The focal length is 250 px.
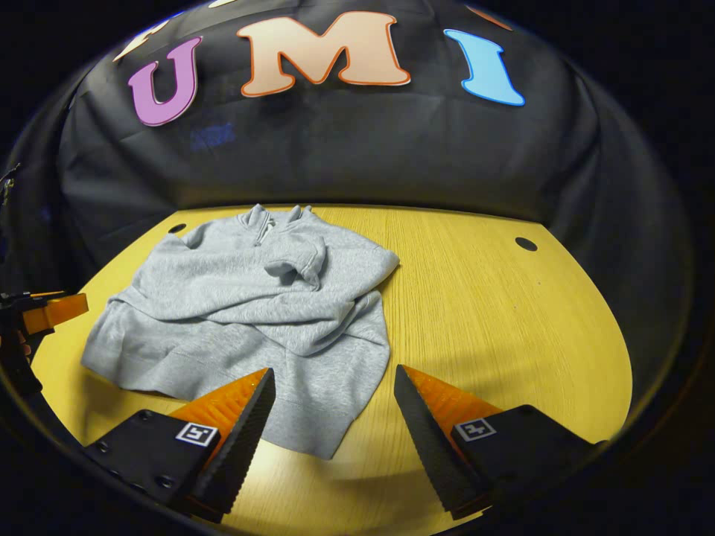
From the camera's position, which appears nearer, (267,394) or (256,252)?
(267,394)

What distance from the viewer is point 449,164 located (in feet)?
1.620

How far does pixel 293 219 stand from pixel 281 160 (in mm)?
192

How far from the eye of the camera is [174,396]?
5.72 inches

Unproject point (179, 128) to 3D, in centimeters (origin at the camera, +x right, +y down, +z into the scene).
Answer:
(-45.7, -43.4, 39.3)

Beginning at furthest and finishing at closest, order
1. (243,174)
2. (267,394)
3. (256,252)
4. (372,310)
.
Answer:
(243,174) > (256,252) > (372,310) > (267,394)

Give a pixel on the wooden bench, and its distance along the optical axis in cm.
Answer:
(497, 313), 29.2 cm

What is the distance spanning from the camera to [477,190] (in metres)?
0.525

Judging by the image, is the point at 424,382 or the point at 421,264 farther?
the point at 421,264

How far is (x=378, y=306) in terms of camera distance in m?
0.299

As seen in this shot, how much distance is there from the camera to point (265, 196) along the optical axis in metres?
0.578

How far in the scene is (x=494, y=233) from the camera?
0.491 meters

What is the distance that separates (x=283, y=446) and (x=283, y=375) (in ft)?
0.269

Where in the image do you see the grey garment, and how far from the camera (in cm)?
[251,313], 24.5 cm

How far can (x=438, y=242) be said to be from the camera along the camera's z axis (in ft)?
1.483

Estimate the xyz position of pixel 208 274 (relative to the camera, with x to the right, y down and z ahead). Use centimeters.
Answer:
(-21.4, 0.9, 30.0)

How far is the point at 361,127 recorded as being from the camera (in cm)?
45.4

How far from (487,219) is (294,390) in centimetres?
60.1

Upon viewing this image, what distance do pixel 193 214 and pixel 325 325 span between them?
0.624 meters
